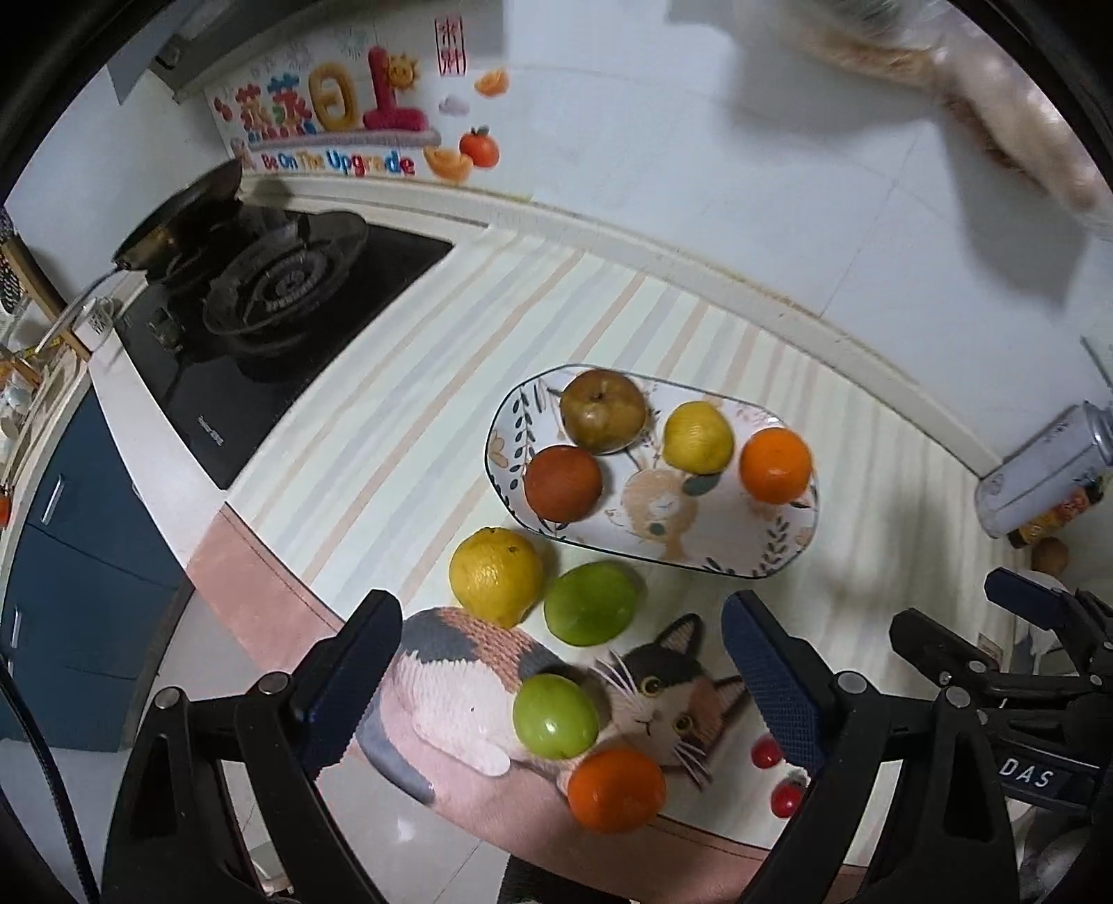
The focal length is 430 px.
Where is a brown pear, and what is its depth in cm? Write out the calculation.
Location: (604, 412)
Edge pixels: (571, 380), (632, 441)
Apparent span = √((632 - 571)² + (441 - 380)²) = 86 px
Real span ≈ 6.3 cm
Depth = focal length × real span / apparent span = 430 × 6.3 / 86 = 31.5 cm
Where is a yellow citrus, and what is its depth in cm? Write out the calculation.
Location: (496, 576)
Edge pixels: (460, 545), (532, 604)
Apparent span = √((532 - 460)² + (604 - 545)²) = 93 px
Real span ≈ 6.0 cm
Depth = focal length × real span / apparent span = 430 × 6.0 / 93 = 27.7 cm
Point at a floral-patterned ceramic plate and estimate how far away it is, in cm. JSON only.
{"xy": [654, 513], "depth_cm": 32.6}
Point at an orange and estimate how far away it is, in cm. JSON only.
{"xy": [774, 462], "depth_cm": 29.6}
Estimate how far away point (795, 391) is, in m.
0.391
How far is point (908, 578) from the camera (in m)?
0.305
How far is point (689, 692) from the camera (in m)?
0.274
